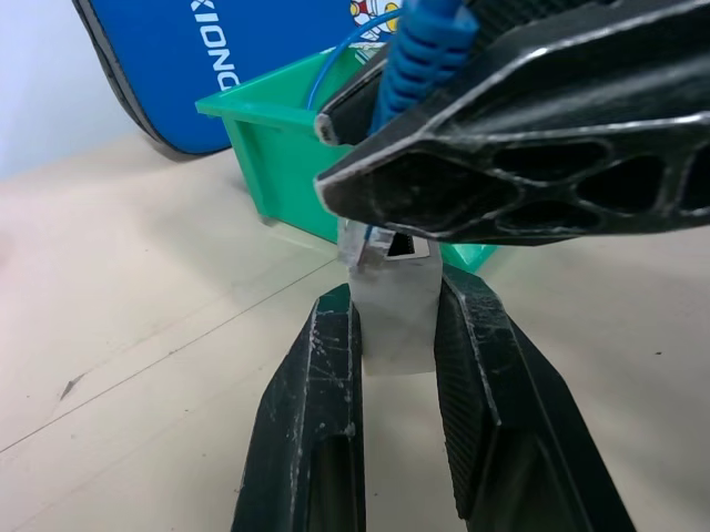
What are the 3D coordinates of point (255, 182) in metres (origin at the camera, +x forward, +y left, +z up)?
(0.230, 0.051, 0.044)

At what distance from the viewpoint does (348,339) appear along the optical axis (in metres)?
0.069

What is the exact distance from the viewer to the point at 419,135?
0.049 metres

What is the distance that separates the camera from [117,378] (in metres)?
0.176

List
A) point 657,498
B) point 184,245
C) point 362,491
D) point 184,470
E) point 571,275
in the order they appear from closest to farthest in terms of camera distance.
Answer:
1. point 362,491
2. point 657,498
3. point 184,470
4. point 571,275
5. point 184,245

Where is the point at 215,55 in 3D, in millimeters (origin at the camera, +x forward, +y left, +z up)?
(317, 100, 153)

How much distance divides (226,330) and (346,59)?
0.178 m

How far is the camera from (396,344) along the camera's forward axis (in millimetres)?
86

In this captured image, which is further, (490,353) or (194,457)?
(194,457)

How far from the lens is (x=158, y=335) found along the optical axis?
19.3 cm

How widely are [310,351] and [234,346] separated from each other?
0.123m

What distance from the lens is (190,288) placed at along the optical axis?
21.8 centimetres

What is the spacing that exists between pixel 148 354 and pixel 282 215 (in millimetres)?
100

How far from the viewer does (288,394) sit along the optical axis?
0.203 feet

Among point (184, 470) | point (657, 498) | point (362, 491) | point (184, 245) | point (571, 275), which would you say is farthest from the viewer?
point (184, 245)

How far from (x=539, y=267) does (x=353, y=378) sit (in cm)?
15.0

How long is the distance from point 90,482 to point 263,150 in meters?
0.153

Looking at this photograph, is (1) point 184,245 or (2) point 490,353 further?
(1) point 184,245

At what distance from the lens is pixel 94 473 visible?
142 mm

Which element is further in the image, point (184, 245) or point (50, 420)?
point (184, 245)

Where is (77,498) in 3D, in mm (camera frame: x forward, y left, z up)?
(136, 87, -73)

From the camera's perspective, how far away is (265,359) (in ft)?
0.565
